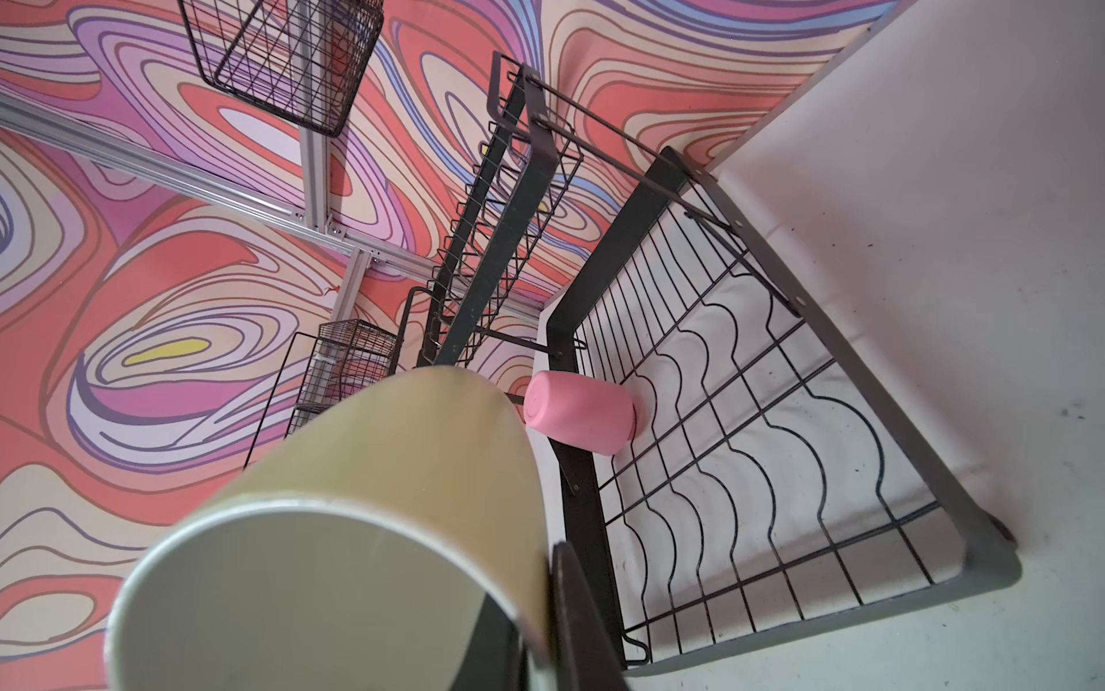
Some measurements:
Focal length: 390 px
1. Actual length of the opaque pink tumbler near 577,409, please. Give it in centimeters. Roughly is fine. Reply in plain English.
At its longest, the opaque pink tumbler near 577,409 measures roughly 12 centimeters.
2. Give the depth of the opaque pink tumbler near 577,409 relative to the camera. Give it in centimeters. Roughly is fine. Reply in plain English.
From where the picture was taken, the opaque pink tumbler near 577,409 is about 40 centimeters away.
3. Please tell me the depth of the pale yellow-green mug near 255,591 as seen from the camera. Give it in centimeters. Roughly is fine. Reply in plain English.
In this image, the depth of the pale yellow-green mug near 255,591 is roughly 10 centimeters.
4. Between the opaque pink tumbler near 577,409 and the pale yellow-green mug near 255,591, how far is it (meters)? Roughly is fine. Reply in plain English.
The 3D distance between the pale yellow-green mug near 255,591 and the opaque pink tumbler near 577,409 comes to 0.32 meters.
